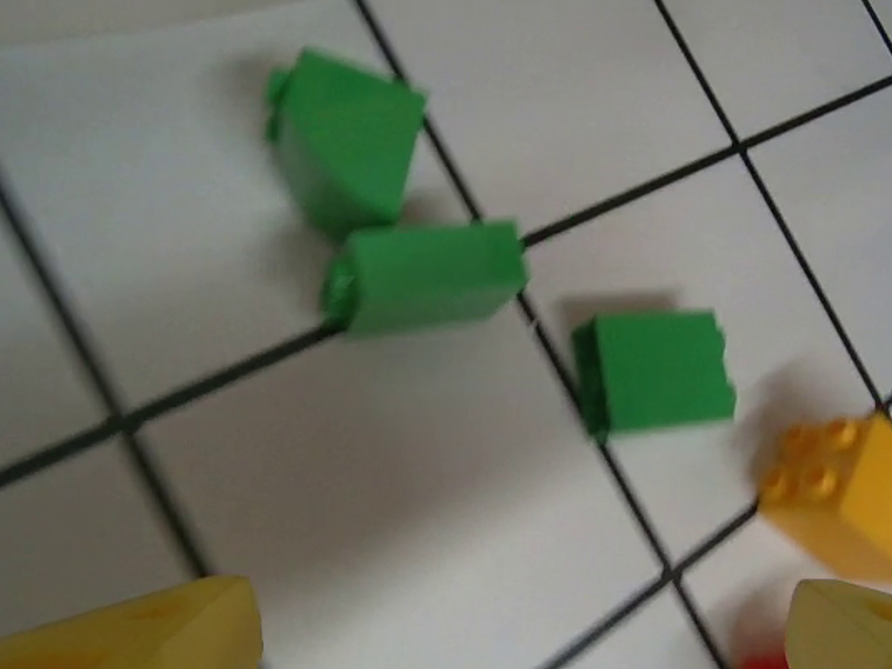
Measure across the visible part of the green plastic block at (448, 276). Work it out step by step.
Real size ~ 4.4 cm
Edge pixels: (326, 284), (526, 271)
Size in pixels = sqrt((526 - 326)**2 + (284 - 271)**2) = 200 px
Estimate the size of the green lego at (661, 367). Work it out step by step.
Real size ~ 4.0 cm
Edge pixels: (579, 381), (722, 357)
Size in pixels = sqrt((722 - 579)**2 + (381 - 357)**2) = 145 px
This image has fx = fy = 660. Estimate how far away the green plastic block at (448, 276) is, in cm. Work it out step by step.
Distance = focal length * real size / size in pixels = 660 * 4.4 / 200 = 14.5 cm
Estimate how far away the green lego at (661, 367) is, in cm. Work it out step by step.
Distance = focal length * real size / size in pixels = 660 * 4.0 / 145 = 18.2 cm
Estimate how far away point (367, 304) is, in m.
0.138
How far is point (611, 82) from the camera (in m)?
0.208
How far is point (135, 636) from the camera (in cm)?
7.2
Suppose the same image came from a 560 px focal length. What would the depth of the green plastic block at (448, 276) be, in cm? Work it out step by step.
Distance = focal length * real size / size in pixels = 560 * 4.4 / 200 = 12.3 cm
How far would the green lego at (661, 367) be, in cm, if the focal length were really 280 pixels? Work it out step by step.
Distance = focal length * real size / size in pixels = 280 * 4.0 / 145 = 7.7 cm
